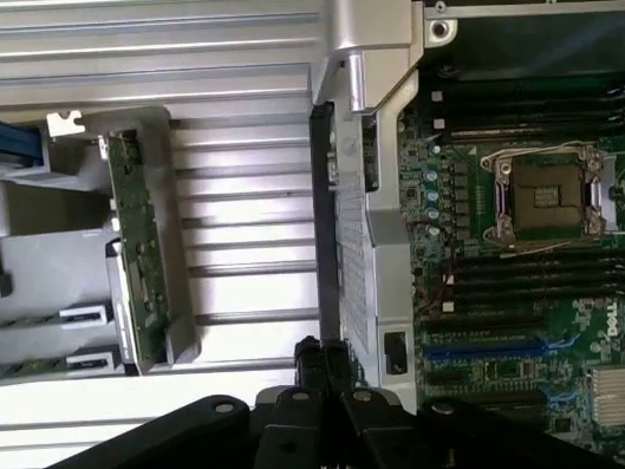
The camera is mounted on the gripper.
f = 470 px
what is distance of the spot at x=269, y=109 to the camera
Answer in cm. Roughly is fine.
37 cm
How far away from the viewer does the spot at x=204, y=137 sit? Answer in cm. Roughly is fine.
37 cm
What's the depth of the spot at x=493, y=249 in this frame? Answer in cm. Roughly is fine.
37 cm
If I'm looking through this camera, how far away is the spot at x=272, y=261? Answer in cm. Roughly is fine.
38 cm
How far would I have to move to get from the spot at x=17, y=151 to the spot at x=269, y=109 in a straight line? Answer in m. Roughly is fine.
0.18 m
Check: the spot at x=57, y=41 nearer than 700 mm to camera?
Yes
